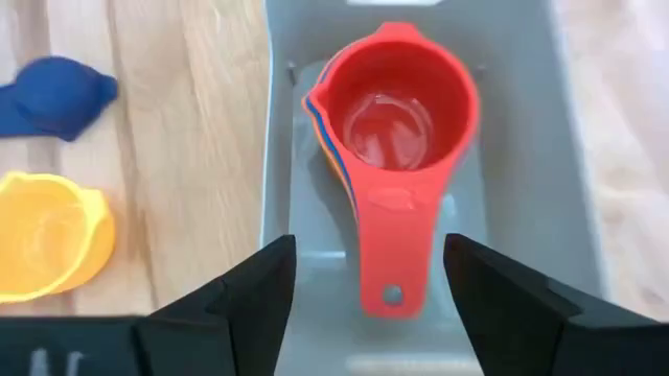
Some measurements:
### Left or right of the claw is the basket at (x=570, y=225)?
Easy: right.

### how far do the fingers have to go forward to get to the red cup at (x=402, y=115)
Around 9.4cm to go.

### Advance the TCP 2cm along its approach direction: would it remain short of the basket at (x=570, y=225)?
Yes.

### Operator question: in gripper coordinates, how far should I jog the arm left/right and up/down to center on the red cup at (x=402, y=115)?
You'd move 2.6cm to the right and 2.9cm up.

